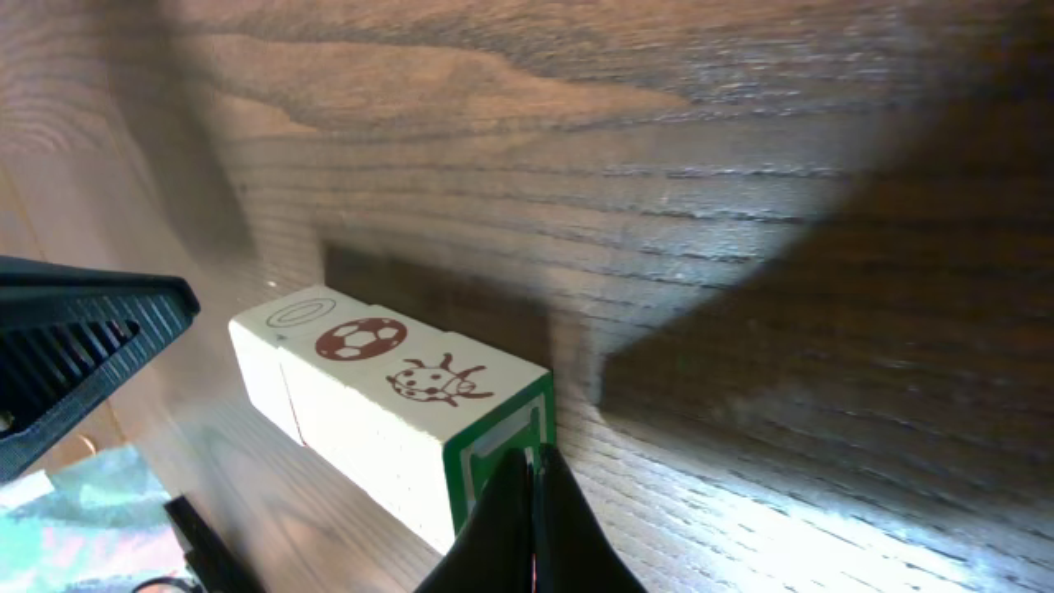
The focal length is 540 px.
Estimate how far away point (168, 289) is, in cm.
18.3
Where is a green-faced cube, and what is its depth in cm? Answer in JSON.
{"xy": [412, 402], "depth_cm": 10.2}
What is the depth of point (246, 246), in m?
0.20
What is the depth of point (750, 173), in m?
0.07
